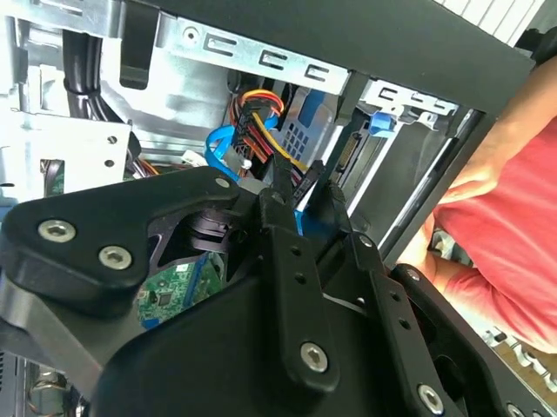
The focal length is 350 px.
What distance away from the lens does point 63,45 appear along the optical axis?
0.124 metres

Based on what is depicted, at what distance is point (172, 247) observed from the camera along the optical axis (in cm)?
10.4

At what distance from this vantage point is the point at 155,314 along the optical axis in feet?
1.439

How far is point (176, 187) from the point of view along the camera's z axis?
3.83 inches

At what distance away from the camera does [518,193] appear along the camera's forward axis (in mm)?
677

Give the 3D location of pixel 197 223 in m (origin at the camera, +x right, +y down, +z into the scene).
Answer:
(-0.024, 0.005, 0.106)

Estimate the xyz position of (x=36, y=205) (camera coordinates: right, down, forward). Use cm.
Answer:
(-4.7, 0.0, 6.7)

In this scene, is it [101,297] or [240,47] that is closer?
[101,297]

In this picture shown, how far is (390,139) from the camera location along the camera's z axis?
0.709ft

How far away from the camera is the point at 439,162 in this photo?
236 mm

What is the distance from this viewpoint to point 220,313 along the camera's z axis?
0.072 metres

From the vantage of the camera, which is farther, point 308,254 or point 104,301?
point 308,254

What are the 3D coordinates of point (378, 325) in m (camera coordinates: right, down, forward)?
(0.024, 0.029, 0.083)

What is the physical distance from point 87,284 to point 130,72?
0.077 meters

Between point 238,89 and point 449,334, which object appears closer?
point 449,334

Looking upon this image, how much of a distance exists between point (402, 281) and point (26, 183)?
0.137 metres

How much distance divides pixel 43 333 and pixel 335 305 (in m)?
0.064

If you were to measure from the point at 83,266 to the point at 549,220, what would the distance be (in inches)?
32.21

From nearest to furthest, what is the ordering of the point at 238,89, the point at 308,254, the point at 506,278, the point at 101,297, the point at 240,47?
the point at 101,297, the point at 308,254, the point at 240,47, the point at 238,89, the point at 506,278

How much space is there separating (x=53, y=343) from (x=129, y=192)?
3.7 cm

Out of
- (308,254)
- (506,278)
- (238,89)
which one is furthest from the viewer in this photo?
(506,278)

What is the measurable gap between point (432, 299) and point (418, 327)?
0.027 metres

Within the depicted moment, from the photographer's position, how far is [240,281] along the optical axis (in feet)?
0.271
